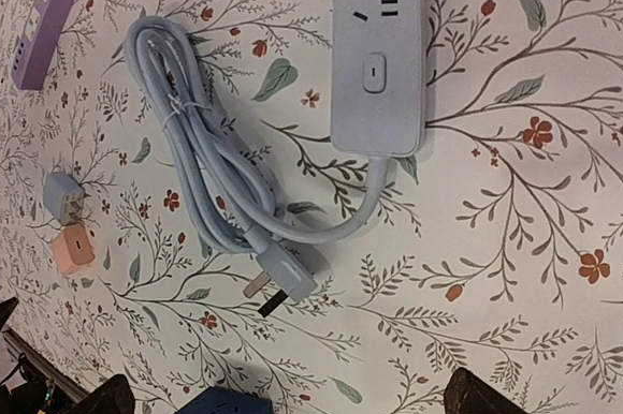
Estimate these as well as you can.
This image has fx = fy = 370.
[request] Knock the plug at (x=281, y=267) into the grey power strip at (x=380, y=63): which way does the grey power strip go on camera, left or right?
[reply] right
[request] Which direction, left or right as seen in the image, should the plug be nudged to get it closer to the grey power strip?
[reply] right
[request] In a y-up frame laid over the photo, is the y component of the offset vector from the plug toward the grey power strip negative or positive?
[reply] positive
